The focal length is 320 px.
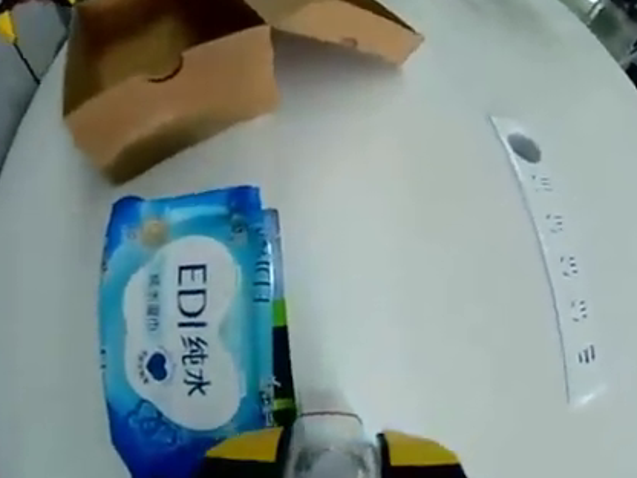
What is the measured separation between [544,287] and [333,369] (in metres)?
0.19

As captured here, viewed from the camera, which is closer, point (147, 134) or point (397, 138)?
point (147, 134)

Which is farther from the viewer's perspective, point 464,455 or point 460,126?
point 460,126

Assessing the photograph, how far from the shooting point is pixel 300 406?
0.599 feet

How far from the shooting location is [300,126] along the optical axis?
262 mm

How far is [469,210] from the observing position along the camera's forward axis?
0.793 ft

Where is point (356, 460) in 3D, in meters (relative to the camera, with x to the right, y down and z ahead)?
(0.010, 0.062, 0.075)

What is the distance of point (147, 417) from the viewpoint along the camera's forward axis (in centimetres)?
14.6

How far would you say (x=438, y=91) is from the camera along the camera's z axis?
293 mm

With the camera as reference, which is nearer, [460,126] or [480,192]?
[480,192]

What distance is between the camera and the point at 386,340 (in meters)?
0.20

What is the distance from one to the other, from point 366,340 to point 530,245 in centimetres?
16.7

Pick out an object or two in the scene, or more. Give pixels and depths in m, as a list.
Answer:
- box (195, 40): 0.304 m
- pack (187, 331): 0.162 m

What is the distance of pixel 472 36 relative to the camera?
35.3cm

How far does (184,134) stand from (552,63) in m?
0.54

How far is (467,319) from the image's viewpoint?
20.9 cm

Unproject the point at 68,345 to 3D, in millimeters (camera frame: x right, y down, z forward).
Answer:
(-196, 74, 184)

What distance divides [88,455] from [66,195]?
224 mm
